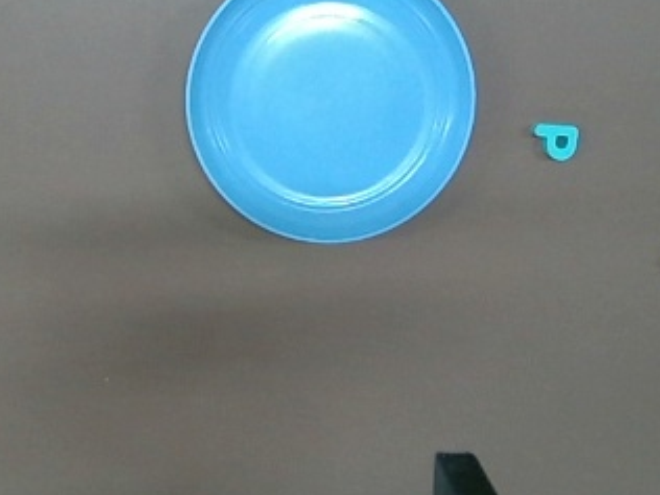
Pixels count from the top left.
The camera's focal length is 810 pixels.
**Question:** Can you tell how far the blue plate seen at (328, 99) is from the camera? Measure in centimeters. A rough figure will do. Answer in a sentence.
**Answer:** Relative to the camera, the blue plate seen at (328, 99) sits at a depth of 56 cm.

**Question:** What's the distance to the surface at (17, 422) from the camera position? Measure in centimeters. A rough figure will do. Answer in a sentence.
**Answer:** The camera's distance to the surface at (17, 422) comes out to 61 cm.

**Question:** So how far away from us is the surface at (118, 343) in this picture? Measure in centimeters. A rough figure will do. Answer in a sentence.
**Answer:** Relative to the camera, the surface at (118, 343) sits at a depth of 60 cm.

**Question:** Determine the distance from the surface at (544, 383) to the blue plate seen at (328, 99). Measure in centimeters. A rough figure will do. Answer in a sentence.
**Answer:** distance from the surface at (544, 383) to the blue plate seen at (328, 99) is roughly 27 cm

